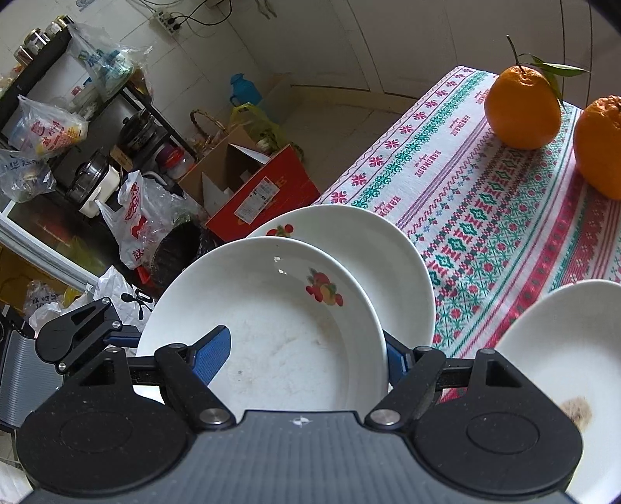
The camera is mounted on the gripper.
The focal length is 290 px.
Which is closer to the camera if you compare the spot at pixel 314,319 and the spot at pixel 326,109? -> The spot at pixel 314,319
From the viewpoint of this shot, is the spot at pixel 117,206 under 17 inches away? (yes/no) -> No
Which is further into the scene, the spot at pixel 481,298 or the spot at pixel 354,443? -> The spot at pixel 481,298
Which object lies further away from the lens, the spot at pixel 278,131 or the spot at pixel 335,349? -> The spot at pixel 278,131
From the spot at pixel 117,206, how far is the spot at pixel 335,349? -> 48.6 inches
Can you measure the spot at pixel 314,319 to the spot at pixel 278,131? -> 44.5 inches
